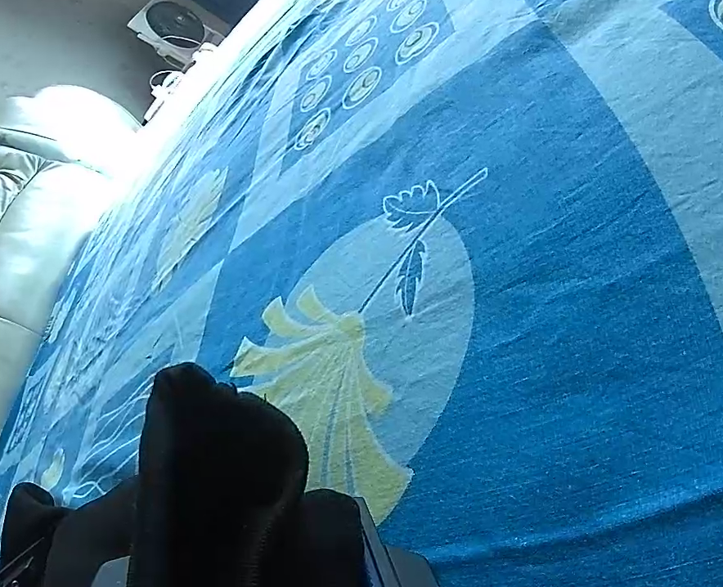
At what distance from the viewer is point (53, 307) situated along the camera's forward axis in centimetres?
109.1

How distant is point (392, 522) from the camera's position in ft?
0.366

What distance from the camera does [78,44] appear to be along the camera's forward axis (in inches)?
78.47

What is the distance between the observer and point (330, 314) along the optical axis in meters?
0.180

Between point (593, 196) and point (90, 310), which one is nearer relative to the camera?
point (593, 196)

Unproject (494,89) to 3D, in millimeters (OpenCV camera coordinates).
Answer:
(53, -78, 176)

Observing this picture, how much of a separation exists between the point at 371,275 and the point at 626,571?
0.124 metres

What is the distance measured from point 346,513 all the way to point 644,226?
0.096 m

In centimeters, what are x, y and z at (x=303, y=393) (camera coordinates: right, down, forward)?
(-2.0, 3.4, 16.6)

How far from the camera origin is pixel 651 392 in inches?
3.36

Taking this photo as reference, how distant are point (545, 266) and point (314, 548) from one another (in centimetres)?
8.7

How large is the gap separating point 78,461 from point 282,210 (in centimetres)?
28.2

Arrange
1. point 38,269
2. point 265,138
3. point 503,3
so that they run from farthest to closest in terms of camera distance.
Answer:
point 38,269, point 265,138, point 503,3

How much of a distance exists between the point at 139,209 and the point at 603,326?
2.603 feet

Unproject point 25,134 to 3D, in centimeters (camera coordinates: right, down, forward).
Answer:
(-101.1, -56.3, 127.7)

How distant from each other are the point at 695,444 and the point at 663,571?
0.023m

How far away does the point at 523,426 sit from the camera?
10.3 centimetres

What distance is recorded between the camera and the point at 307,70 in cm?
38.8

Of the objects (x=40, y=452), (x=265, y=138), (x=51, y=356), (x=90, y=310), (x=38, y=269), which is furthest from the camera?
(x=38, y=269)

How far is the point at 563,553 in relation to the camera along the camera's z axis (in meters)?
0.081

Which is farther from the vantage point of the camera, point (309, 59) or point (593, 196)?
point (309, 59)

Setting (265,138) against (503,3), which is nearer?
(503,3)

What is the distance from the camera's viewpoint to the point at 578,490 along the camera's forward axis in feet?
0.281
